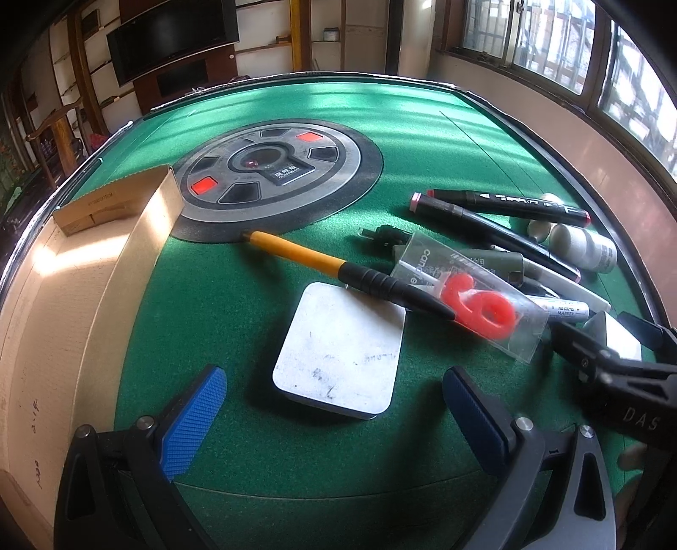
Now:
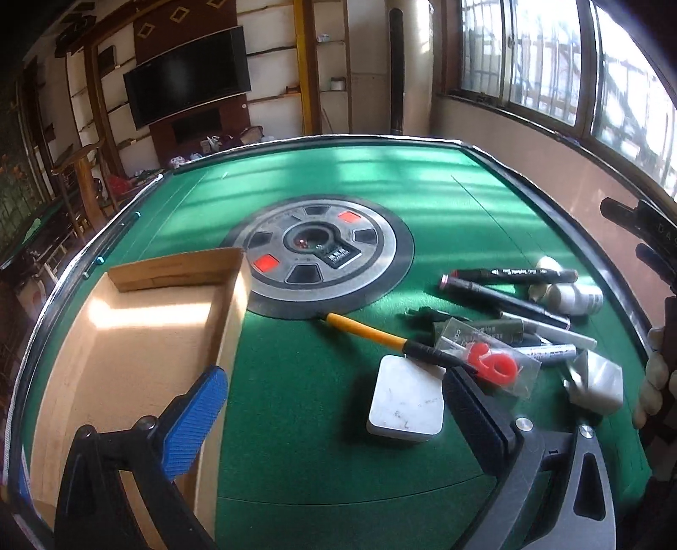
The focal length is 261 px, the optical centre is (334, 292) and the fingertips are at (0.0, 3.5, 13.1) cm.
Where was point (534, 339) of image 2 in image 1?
[536, 287]
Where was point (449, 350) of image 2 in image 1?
[411, 281]
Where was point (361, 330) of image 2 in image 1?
[291, 250]
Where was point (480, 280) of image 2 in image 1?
[465, 204]
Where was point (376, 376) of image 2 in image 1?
[294, 312]
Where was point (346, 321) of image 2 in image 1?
[274, 241]
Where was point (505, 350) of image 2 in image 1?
[498, 290]
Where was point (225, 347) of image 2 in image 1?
[118, 278]
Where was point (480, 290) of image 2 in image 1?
[465, 215]
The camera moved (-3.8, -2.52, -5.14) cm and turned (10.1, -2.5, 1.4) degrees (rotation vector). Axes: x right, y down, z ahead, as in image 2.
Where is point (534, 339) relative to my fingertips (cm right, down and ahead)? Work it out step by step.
Same point in image 1: (536, 287)
Lens distortion: too large to triangulate
Depth ≈ 17.2 cm
Right of the camera ≈ 17.1 cm
Down from the camera ≈ 4.0 cm
Offset = (right, down, depth) − fingertips = (17.1, 4.0, 17.2) − (0.0, 3.5, 13.1) = (17.1, 0.5, 4.1) cm
Between the fingers? no
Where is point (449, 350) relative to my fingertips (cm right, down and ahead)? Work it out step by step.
Same point in image 1: (411, 281)
Lens distortion: too large to triangulate
Depth ≈ 16.0 cm
Right of the camera ≈ 7.7 cm
Down from the camera ≈ 3.9 cm
Offset = (right, down, depth) − fingertips = (7.7, 3.9, 16.0) − (0.0, 3.5, 13.1) = (7.7, 0.4, 2.9) cm
Between the fingers? no
